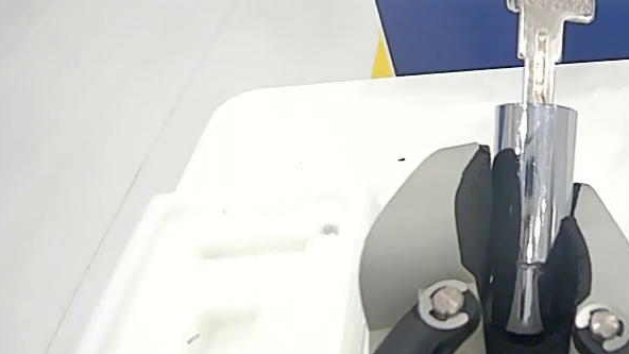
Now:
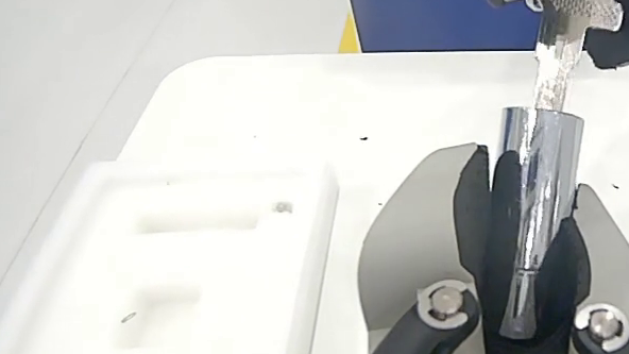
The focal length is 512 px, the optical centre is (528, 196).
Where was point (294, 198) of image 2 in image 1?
[339, 220]
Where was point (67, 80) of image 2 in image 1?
[121, 114]
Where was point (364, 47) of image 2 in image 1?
[398, 70]
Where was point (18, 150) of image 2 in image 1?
[79, 182]
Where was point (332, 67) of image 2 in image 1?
[367, 92]
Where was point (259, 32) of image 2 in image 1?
[297, 58]
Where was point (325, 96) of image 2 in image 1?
[363, 120]
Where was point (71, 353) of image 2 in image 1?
out of view
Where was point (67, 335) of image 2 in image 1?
out of view
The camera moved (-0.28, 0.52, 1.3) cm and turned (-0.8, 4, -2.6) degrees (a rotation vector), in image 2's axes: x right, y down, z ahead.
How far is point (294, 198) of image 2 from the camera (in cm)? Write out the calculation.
Same point in image 1: (339, 220)
Lens distortion: small
Corrected for the turn = (339, 220) rotated by (0.8, -4, 2.6) degrees = (297, 204)
Disparity in y = 204 - 198 = 6 px, too small to triangulate
Depth by eye ≈ 41.8 cm
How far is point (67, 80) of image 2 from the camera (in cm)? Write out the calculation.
Same point in image 1: (121, 114)
Lens distortion: too large to triangulate
Depth by eye ≈ 142.4 cm
